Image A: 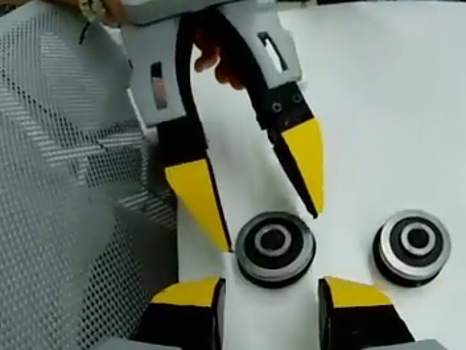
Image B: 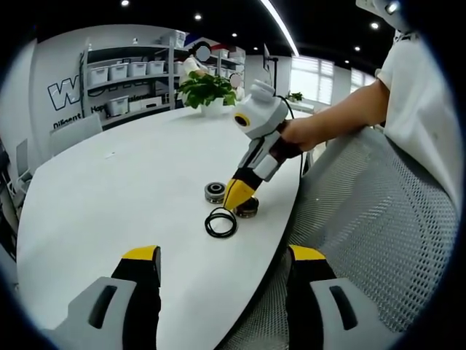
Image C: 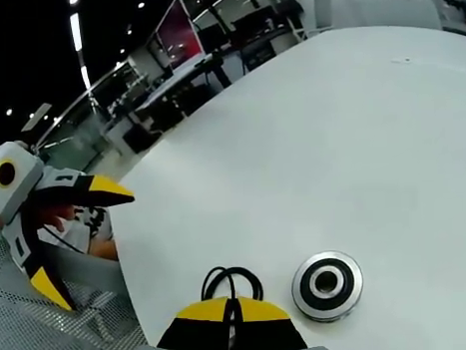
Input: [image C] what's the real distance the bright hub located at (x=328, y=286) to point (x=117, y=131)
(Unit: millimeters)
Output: 3699
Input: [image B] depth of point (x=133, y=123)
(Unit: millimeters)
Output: 882
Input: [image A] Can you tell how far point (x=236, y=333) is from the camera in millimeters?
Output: 132
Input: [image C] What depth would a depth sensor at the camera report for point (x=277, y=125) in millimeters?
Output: 290
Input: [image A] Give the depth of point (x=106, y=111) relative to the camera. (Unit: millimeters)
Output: 211
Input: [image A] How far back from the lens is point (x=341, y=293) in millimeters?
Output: 91
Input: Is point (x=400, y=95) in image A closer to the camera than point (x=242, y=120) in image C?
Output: yes
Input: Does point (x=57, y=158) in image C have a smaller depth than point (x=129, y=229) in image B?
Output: no
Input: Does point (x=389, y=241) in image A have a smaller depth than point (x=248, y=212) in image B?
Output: yes
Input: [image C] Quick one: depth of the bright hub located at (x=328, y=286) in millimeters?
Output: 97
